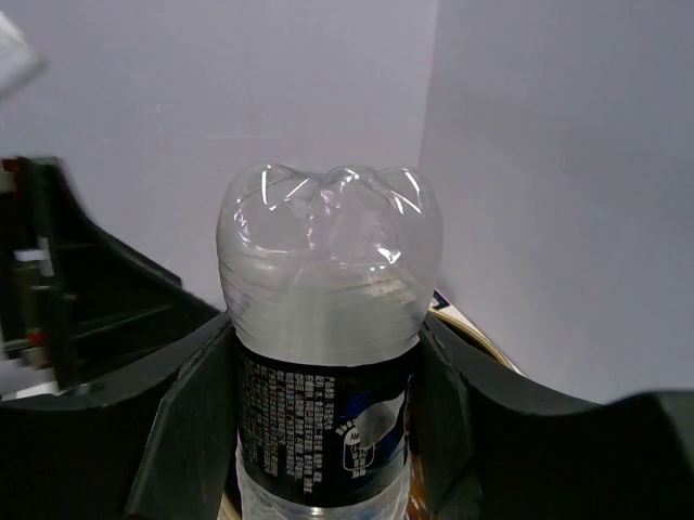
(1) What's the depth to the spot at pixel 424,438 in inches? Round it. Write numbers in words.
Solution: Four inches.
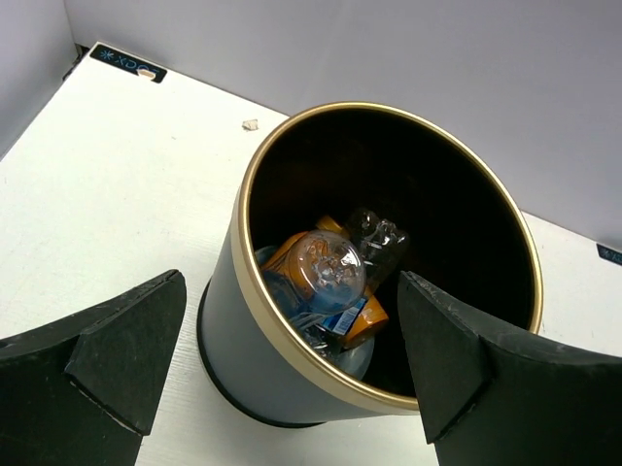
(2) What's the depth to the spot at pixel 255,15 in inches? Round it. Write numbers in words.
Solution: Twenty inches.
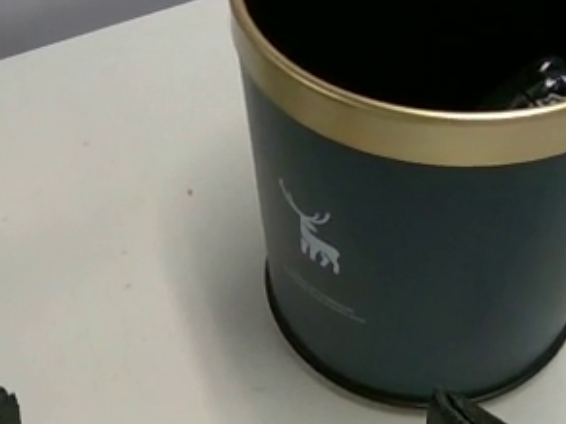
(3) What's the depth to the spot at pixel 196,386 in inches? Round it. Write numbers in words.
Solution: Twenty-one inches.
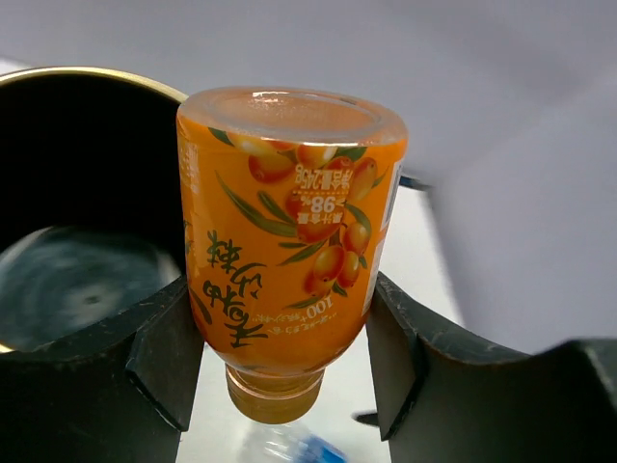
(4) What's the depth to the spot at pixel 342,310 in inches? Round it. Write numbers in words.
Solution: Four inches.
